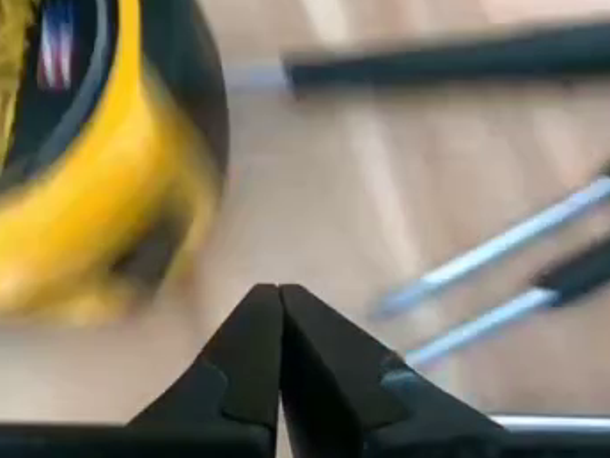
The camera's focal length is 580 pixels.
- I'd like the distance from the camera to pixel <339, 87>.
A) 10 in B) 6 in
- B)
- camera to pixel <447, 206> distance pls
Roughly is fine.
- 6 in
- the camera and pixel <353, 27> more than 20 in apart?
A) No B) Yes
- A)
- Tell me the distance from the viewpoint to pixel <291, 267>.
A) 9 in B) 5 in
- B)
- Report the point-to-point distance between pixel <339, 87> and pixel <116, 375>.
A) 4 in B) 2 in
- A)
- Which one is more distant from the lens: pixel <332, 290> or pixel <116, 103>?
A) pixel <116, 103> B) pixel <332, 290>
- B)
- From where this photo was taken, how far away is pixel <116, 375>?
A) 5 in B) 3 in
- A)
